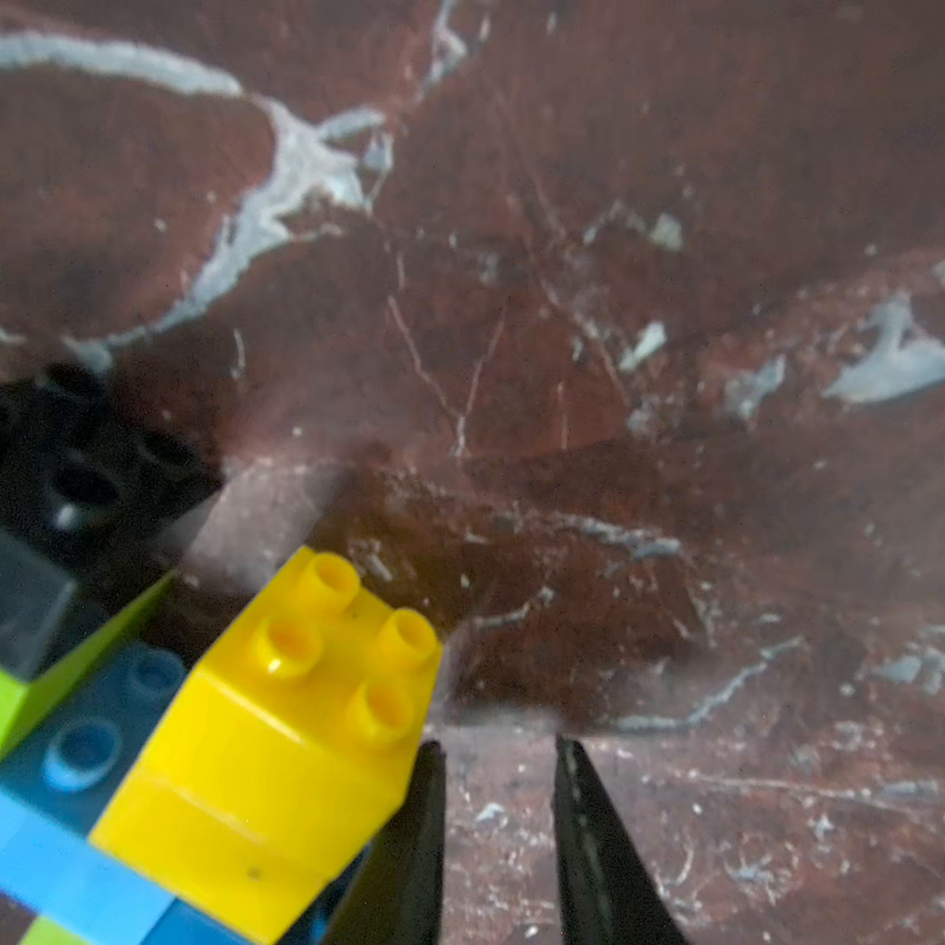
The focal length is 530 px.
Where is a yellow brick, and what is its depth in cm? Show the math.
Pixel: (266, 782)
Opposite edges: (186, 681), (393, 811)
Size in the image = sqrt((393 - 186)^2 + (811 - 681)^2) = 244 px
True size ≈ 3.2 cm
Distance = focal length * true size / size in the image = 530 * 3.2 / 244 = 7.0 cm
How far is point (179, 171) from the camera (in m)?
0.08
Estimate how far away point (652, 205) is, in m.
0.08
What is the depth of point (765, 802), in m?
0.10
